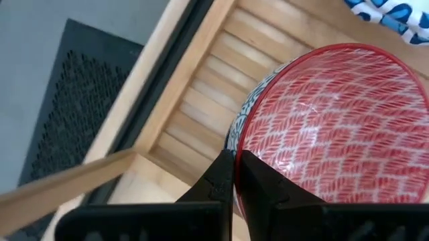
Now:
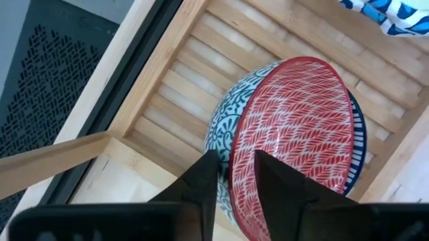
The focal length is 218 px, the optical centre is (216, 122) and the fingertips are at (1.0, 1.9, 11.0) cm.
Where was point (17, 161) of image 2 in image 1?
[52, 182]
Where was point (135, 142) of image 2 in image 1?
[158, 158]
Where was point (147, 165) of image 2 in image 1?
[169, 180]
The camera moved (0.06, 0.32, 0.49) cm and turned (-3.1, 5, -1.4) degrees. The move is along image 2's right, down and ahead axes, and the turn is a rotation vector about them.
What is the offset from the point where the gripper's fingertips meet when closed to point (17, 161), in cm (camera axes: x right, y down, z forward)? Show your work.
Same point in image 1: (52, 182)
Lens distortion: small
Corrected for the turn = (52, 182) rotated by (3.1, -5, 1.4) degrees = (21, 169)
Shift in y = 169 - 161 = 8 px, too small to triangulate
Estimated depth ~ 10.8 cm
Right of the camera ~ -10.0 cm
Down from the camera ~ 2.0 cm
Offset = (right, down, depth) - fingertips = (-10.0, 2.0, 10.8) - (1.0, 1.9, 11.0) = (-11.0, 0.1, -0.2) cm
Would the fingertips close on that exact spot? no
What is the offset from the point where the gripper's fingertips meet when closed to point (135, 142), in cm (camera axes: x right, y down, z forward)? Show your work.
Same point in image 1: (158, 158)
Lens distortion: small
Corrected for the turn = (158, 158) rotated by (3.1, -5, 1.4) degrees = (137, 145)
Shift in y = 145 - 142 = 3 px, too small to triangulate
Estimated depth ~ 20.3 cm
Right of the camera = (x - centre x) * depth / focal length = (135 - 216) * 20.3 / 218 = -7.5 cm
Down from the camera = (y - centre y) * depth / focal length = (142 - 122) * 20.3 / 218 = 1.9 cm
Offset = (right, down, depth) - fingertips = (-7.5, 1.9, 20.3) - (1.0, 1.9, 11.0) = (-8.5, 0.0, 9.3) cm
Would the fingertips close on that exact spot? no
